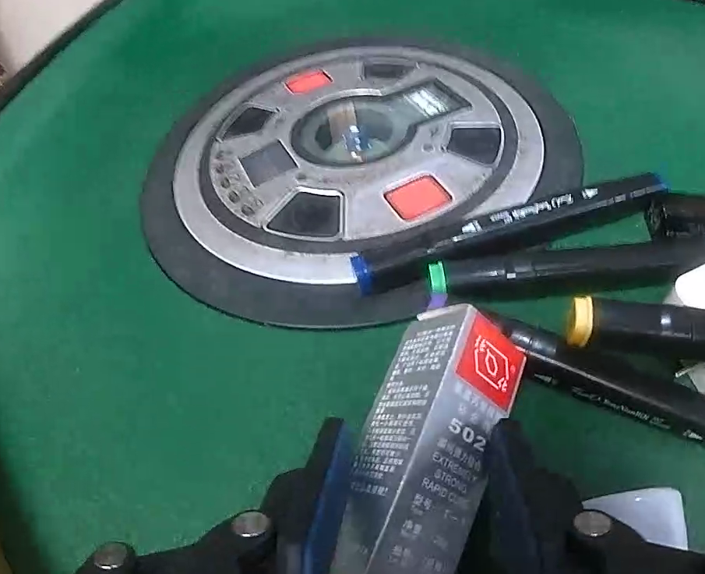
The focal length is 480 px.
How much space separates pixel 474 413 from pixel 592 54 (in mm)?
282

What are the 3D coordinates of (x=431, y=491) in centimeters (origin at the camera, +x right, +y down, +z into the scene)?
(1.8, 4.9, 10.7)

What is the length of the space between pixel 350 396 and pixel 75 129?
297 millimetres

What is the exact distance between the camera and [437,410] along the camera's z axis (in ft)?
0.377

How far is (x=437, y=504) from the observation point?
0.107 metres

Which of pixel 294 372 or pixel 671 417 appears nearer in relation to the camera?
pixel 671 417

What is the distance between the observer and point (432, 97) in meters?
0.250

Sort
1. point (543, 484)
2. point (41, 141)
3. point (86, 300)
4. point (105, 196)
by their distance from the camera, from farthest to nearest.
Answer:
1. point (41, 141)
2. point (105, 196)
3. point (86, 300)
4. point (543, 484)

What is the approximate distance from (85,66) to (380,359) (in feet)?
1.382

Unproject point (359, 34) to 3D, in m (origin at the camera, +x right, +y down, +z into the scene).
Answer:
(0.000, -0.181, 0.311)

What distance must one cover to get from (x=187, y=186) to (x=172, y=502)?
153 millimetres

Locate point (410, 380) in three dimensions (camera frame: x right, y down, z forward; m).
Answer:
(0.016, 0.025, 0.128)

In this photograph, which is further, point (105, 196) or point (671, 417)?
point (105, 196)

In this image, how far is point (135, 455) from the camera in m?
0.155

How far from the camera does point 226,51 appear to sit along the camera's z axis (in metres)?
0.326

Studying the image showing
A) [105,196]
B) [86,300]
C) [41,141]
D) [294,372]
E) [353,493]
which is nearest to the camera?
[353,493]

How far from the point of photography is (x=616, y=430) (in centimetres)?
13.6

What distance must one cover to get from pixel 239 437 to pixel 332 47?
26.3 cm

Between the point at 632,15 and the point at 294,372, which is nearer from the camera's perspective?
the point at 294,372

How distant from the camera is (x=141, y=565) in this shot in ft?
0.233

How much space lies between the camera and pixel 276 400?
0.161 m

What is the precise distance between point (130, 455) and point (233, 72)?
9.91 inches

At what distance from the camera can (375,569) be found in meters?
0.096
